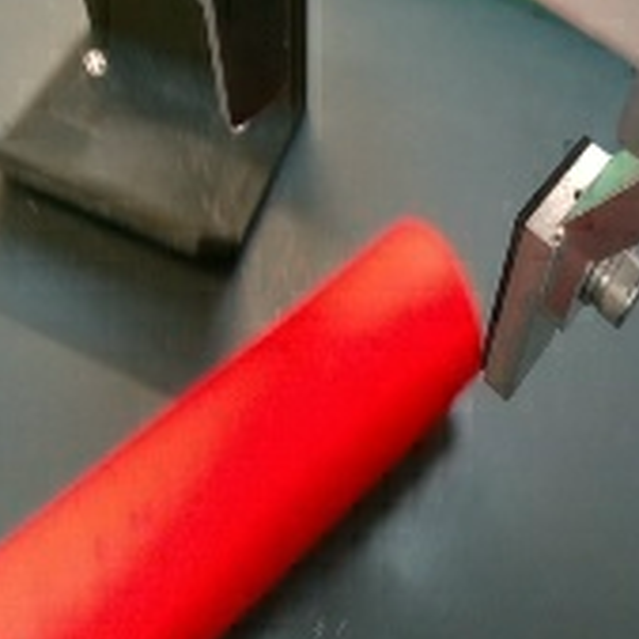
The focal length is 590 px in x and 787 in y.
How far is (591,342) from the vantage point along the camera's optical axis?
0.772ft

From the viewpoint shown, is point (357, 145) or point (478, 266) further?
point (357, 145)

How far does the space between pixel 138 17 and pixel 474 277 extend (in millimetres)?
187

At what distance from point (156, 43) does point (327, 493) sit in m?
0.207

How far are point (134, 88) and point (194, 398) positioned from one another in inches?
6.37

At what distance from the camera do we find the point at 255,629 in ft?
0.613

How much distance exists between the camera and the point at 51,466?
0.210 metres

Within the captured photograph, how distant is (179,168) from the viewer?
0.868 ft

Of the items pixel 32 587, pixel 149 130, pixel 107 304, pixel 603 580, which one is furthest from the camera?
pixel 149 130

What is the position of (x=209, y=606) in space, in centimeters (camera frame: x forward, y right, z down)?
(15.7, -2.9, 5.7)

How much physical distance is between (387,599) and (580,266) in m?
0.115

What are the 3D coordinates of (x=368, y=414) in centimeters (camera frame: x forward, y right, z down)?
(17.3, 1.5, 2.1)

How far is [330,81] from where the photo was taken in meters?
0.303

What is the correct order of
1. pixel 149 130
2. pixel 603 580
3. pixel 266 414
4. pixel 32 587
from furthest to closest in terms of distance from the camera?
pixel 149 130
pixel 603 580
pixel 266 414
pixel 32 587

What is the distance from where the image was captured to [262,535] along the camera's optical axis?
0.528 ft

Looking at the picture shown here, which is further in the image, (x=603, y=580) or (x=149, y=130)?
(x=149, y=130)

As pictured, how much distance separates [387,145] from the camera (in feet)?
0.930

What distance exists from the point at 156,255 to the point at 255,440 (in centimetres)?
11.2

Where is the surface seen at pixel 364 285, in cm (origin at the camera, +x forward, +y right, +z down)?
(18.6, 1.4, -0.8)

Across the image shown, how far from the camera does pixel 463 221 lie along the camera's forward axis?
0.263 m

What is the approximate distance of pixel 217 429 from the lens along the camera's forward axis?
16.3 centimetres

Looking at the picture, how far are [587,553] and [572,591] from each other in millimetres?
12

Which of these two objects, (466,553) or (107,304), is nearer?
(466,553)
